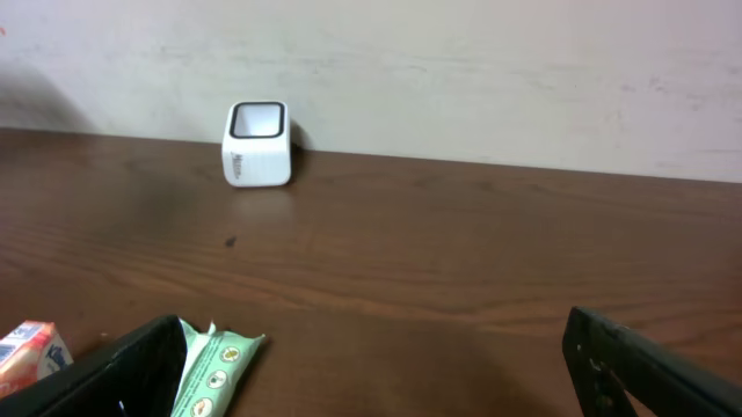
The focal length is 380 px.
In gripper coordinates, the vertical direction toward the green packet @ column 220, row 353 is down.
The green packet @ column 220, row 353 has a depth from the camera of 250mm.
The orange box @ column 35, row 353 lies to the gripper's left.
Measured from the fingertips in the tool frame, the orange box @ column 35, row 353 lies 201mm left, 103mm down and 94mm forward.
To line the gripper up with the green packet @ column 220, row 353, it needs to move 99mm left.
